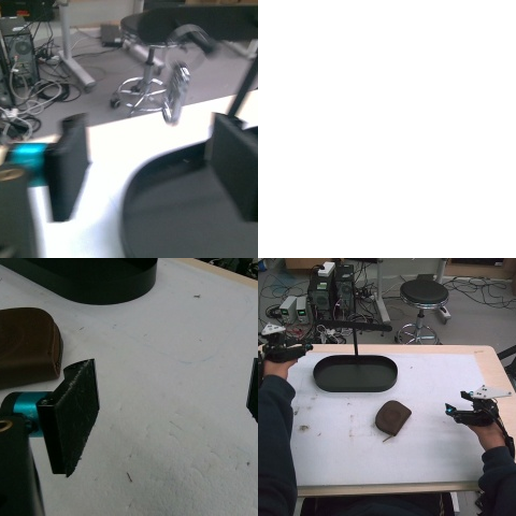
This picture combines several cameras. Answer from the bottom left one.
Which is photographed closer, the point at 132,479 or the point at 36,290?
the point at 132,479

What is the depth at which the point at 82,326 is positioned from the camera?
0.888ft

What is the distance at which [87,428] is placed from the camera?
0.101m

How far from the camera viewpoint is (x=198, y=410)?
0.194m

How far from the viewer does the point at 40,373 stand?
20.8 centimetres

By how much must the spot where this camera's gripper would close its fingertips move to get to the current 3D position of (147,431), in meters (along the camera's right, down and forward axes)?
(-0.006, 0.029, 0.072)

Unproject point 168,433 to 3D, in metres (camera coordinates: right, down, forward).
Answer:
(0.031, 0.037, 0.181)

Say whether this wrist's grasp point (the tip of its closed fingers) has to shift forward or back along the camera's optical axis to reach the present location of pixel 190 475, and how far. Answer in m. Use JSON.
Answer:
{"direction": "forward", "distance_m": 0.049}

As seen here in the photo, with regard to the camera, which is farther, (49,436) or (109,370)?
(109,370)

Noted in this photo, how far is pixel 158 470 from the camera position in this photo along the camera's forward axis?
6.42 inches

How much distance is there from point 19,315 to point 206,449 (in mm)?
210

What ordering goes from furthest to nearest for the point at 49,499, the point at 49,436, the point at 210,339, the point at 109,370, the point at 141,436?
the point at 210,339 → the point at 109,370 → the point at 141,436 → the point at 49,499 → the point at 49,436

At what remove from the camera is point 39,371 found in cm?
20.6

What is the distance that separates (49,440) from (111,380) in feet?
0.460

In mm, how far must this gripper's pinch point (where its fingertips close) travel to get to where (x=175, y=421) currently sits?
82

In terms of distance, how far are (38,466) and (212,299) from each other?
11.15 inches

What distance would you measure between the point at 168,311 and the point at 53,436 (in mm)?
249

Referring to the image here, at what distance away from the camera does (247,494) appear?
149 mm

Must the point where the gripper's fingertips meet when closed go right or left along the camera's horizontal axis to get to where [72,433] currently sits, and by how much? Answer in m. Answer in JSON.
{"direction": "left", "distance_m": 0.041}

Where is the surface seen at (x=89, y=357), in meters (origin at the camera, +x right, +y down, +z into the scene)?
(-0.038, -0.029, 0.237)

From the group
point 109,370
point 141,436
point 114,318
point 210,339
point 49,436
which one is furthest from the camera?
point 114,318

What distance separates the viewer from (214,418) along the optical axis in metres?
0.188

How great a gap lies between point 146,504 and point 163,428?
0.189ft

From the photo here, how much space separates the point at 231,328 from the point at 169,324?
74 millimetres

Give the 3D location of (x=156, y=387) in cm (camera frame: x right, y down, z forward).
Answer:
(2.5, 0.0, 21.1)

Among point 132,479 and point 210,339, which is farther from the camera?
point 210,339

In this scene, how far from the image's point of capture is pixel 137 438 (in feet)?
0.587
